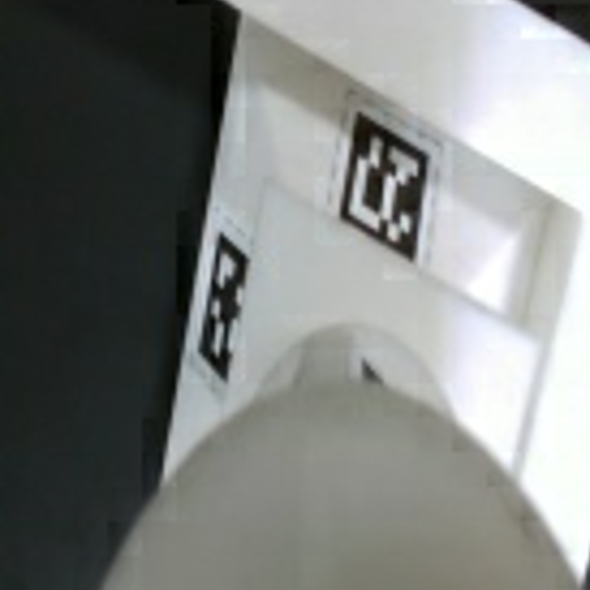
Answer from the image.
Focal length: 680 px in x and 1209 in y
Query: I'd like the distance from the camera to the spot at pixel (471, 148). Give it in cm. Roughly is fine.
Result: 16 centimeters
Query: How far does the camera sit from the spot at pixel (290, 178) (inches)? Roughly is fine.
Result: 7 inches
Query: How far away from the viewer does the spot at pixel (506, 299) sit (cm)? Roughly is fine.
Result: 18 centimeters
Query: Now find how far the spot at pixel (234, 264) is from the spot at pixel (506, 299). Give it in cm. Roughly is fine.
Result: 7 centimeters
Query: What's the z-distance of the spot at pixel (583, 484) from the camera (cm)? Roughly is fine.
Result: 16 centimeters
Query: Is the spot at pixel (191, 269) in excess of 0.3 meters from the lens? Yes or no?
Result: no
